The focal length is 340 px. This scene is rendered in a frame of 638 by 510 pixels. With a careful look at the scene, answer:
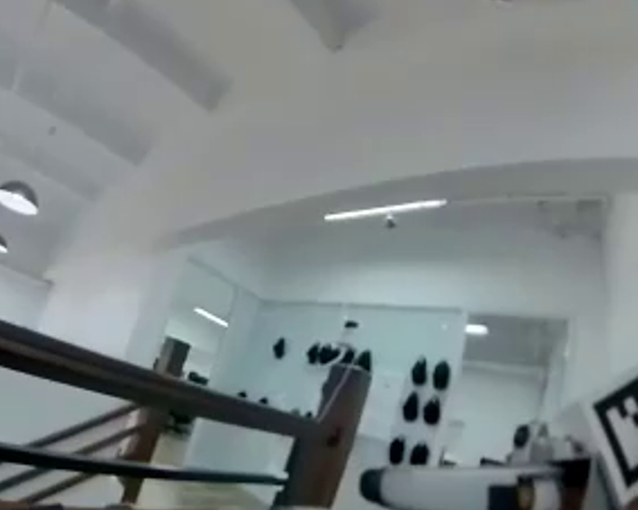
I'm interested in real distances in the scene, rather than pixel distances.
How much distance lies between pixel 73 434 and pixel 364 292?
3.833 metres

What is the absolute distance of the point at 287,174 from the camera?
2612 mm

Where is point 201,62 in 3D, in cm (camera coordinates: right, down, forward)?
(-112.2, -219.7, 360.0)

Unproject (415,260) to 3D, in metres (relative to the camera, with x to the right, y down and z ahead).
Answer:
(1.203, 0.049, 4.541)

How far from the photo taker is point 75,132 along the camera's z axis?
4.077 meters

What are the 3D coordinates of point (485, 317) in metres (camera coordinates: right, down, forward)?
(2.010, 0.645, 4.189)

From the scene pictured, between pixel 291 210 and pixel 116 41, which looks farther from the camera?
pixel 116 41

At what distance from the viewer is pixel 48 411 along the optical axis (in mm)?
1602

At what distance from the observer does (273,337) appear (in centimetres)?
521.1

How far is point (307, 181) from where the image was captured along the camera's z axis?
96.74 inches

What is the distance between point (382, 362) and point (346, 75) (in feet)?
10.308

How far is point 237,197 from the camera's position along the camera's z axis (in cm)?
285.0

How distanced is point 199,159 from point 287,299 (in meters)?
2.500

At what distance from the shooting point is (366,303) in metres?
4.671

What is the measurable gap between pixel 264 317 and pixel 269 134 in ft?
10.505

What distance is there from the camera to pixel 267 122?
3.133 meters

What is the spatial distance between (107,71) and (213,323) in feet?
12.325

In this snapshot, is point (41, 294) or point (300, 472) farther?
point (41, 294)

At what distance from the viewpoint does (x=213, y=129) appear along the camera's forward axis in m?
3.727

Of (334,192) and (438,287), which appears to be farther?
(438,287)

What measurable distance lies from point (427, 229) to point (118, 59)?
4119mm

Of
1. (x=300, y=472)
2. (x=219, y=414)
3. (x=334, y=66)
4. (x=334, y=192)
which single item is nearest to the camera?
(x=219, y=414)

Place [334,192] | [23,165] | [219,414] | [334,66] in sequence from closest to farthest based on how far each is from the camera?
1. [219,414]
2. [334,192]
3. [334,66]
4. [23,165]
